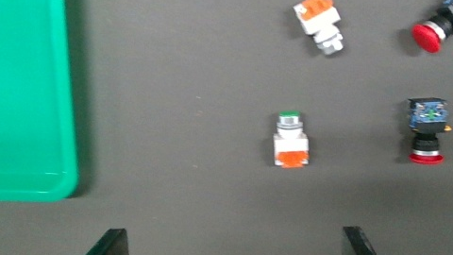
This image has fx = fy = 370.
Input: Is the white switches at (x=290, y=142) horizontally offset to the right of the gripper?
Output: Yes
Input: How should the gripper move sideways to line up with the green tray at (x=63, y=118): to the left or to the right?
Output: Left
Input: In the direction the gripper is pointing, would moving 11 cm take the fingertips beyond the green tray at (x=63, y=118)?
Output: No
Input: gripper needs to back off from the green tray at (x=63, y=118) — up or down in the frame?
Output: Down
